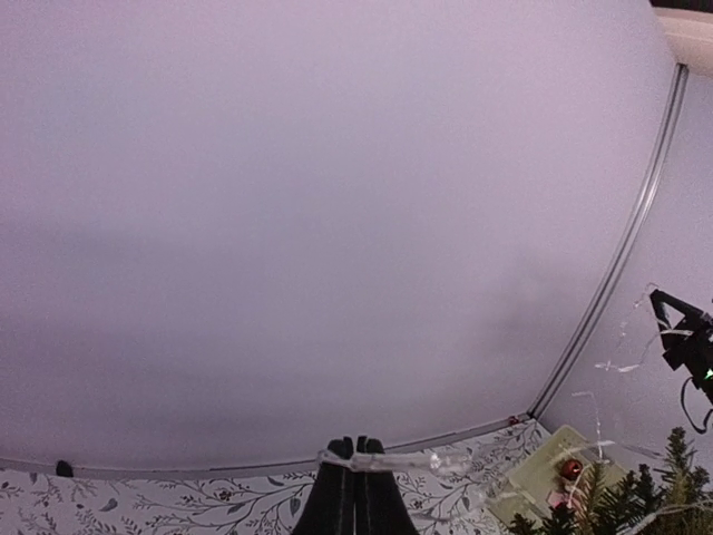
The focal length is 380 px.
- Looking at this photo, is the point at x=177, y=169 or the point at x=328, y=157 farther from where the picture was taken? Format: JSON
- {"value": "point at x=328, y=157"}
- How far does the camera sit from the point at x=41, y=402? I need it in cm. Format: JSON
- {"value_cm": 31.1}
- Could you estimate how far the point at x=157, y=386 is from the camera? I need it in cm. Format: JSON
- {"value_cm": 37.3}
